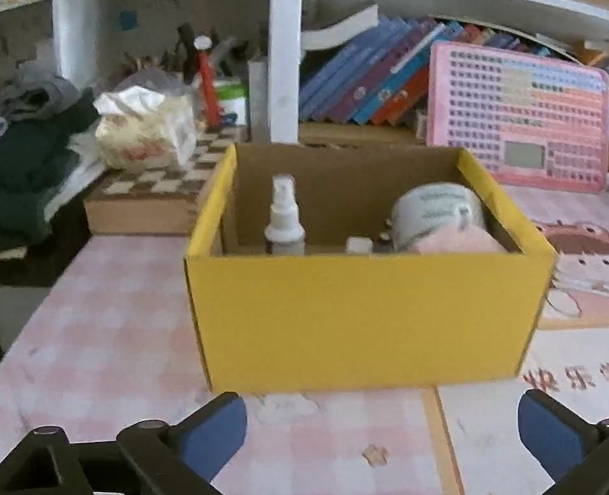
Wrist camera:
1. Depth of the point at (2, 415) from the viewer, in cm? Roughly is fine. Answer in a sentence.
The z-distance from the camera to the point at (2, 415) is 31 cm.
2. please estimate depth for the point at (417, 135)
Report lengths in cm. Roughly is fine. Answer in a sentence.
From the viewpoint of this photo, the point at (417, 135) is 73 cm away.
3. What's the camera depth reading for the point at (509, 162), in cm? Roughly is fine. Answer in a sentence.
Along the camera's viewing axis, the point at (509, 162) is 69 cm out.
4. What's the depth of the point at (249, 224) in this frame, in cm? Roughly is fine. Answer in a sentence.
Looking through the camera, the point at (249, 224) is about 50 cm away.
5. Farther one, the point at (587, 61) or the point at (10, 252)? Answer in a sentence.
Of the point at (587, 61) and the point at (10, 252), the one with the larger depth is the point at (587, 61).
